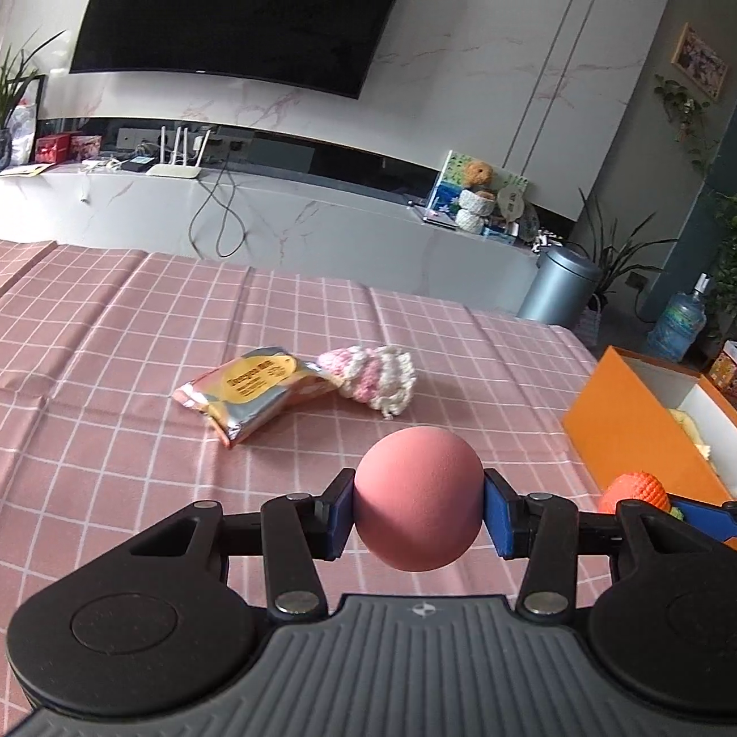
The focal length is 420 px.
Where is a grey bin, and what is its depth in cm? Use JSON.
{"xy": [564, 285], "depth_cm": 155.6}
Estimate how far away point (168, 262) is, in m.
0.500
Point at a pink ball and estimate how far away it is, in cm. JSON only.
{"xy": [419, 482], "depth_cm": 12.0}
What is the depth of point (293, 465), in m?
0.316
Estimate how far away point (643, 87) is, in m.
1.504
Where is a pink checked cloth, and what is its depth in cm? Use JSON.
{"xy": [82, 451], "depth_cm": 24.1}
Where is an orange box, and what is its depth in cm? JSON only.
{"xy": [621, 428], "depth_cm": 40.4}
